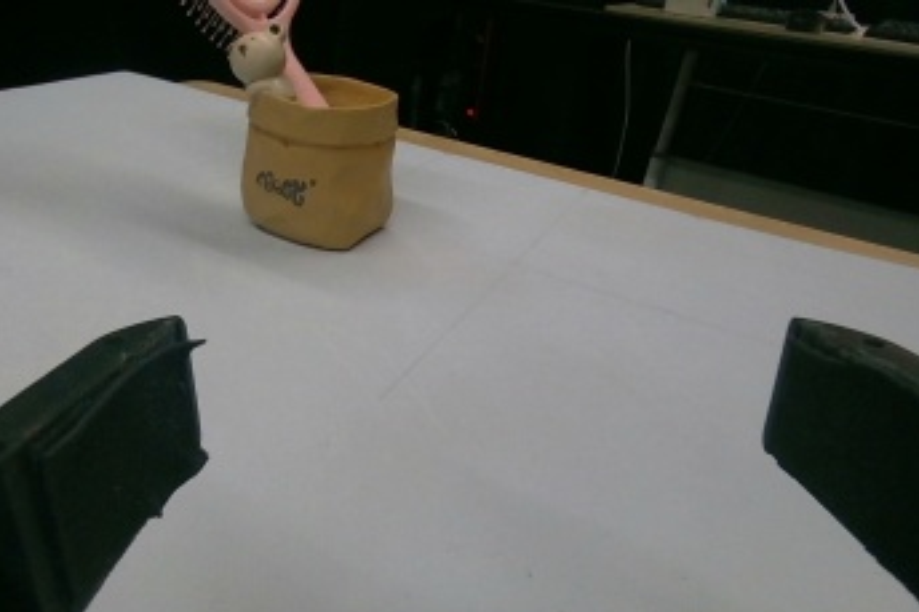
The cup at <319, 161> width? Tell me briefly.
The cup at <319, 161>: about 3.1 inches.

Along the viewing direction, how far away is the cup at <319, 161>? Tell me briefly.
Somewhere near 11.4 inches.

